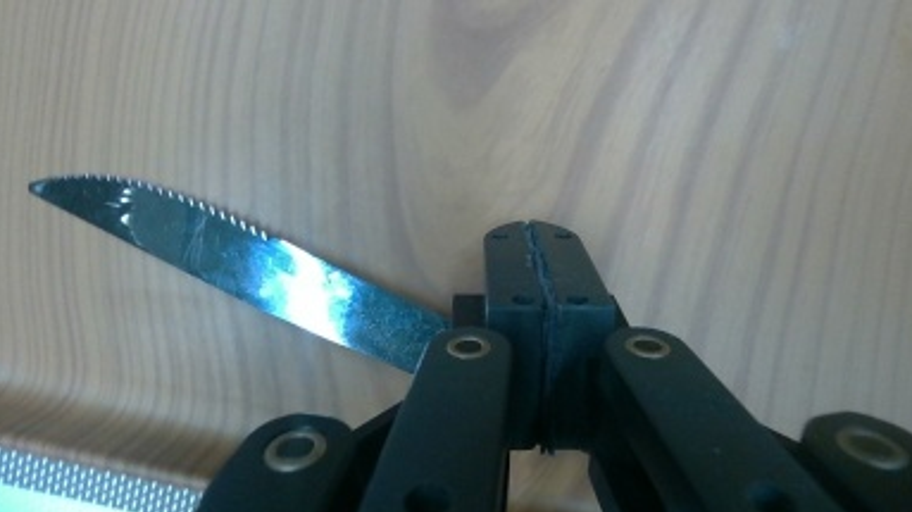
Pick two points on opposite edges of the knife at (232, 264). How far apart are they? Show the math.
Physical size ≈ 1.5 cm
Endpoints: (221, 289), (252, 225)
Size in the image = √((252 - 221)² + (289 - 225)²) = 71 px
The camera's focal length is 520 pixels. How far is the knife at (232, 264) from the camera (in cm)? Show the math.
Depth = focal length × physical size / size in the image = 520 × 1.5 / 71 = 11.0 cm
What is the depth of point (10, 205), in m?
0.11
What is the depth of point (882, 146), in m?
0.10
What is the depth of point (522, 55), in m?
0.11
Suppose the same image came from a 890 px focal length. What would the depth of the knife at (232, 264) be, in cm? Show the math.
Depth = focal length × physical size / size in the image = 890 × 1.5 / 71 = 18.8 cm
